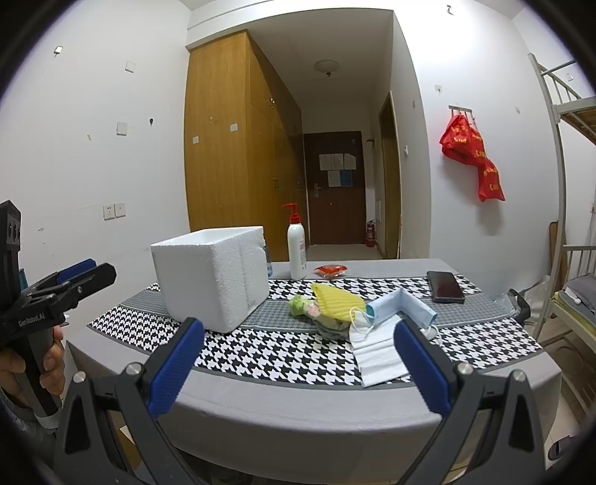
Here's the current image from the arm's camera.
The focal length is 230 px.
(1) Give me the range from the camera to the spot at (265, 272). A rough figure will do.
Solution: 50 centimeters.
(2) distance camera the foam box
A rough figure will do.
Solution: 34 centimeters.
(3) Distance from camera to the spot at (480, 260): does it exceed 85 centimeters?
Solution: Yes.
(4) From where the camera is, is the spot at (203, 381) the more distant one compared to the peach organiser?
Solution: No peach organiser visible.
